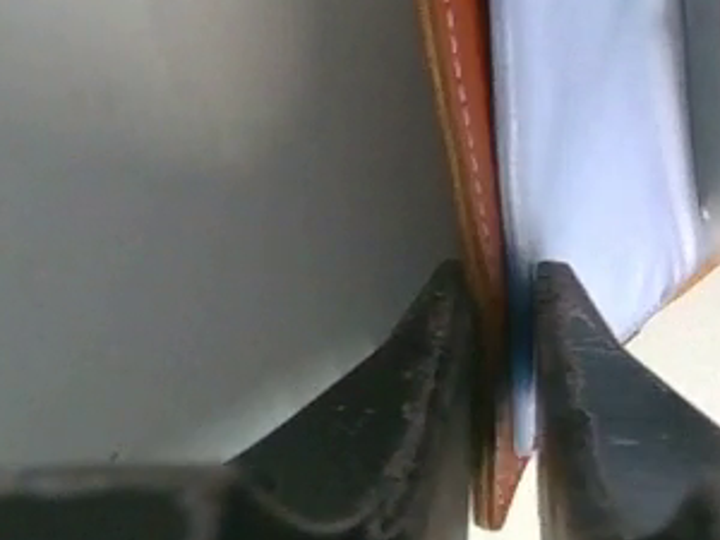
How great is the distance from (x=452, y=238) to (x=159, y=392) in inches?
1.91

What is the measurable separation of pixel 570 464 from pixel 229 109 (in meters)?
0.066

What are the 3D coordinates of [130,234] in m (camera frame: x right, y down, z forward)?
(-0.025, -0.004, 0.122)

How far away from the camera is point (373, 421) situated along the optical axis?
0.298 ft

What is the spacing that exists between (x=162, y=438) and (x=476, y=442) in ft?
0.138

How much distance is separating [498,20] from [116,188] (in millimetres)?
50

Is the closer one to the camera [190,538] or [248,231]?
[190,538]

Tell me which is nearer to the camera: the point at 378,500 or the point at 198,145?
the point at 378,500

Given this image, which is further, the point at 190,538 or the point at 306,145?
the point at 306,145

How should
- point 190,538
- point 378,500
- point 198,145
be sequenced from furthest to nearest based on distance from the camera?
point 198,145
point 378,500
point 190,538

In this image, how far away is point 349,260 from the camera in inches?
5.62

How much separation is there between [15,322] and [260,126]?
0.117 feet

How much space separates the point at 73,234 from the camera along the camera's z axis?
11.8 cm

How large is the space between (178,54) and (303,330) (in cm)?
4.0

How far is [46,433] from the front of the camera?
4.80 inches

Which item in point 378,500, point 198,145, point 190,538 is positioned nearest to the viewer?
point 190,538

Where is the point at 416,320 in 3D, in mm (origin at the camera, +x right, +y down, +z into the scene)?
(7, 6, 120)

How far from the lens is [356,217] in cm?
14.2

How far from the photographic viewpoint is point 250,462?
8.4 cm

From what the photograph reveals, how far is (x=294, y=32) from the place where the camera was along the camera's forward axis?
0.425 feet

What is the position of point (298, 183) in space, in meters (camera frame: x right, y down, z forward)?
(-0.007, -0.011, 0.135)

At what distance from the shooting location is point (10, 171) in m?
0.113

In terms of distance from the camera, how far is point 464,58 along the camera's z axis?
4.98 inches
